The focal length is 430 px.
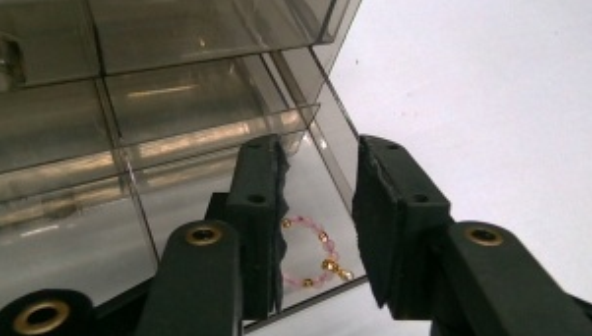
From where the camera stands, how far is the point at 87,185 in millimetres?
168

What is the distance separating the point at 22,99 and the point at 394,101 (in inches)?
7.23

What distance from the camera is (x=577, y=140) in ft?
0.863

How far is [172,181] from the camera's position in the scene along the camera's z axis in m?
0.185

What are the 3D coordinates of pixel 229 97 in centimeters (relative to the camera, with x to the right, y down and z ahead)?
(-3.3, -3.5, 21.3)

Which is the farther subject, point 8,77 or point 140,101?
point 140,101

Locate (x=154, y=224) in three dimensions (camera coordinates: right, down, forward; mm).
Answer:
(-59, 24, 176)

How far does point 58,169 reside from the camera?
0.519 feet

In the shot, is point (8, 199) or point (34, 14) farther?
point (8, 199)

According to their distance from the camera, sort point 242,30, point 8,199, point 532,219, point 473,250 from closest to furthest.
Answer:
point 473,250 → point 242,30 → point 8,199 → point 532,219

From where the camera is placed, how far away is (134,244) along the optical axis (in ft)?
0.559

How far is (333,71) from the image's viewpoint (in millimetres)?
239

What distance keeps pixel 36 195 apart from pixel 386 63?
0.630 feet

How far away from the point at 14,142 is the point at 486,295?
190mm

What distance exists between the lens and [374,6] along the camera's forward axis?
0.278 m

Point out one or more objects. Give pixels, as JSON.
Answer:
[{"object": "pink-and-gold bead bracelet", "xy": [315, 252]}]

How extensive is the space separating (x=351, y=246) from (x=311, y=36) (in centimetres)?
9.4

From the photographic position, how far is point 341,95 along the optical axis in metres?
0.231
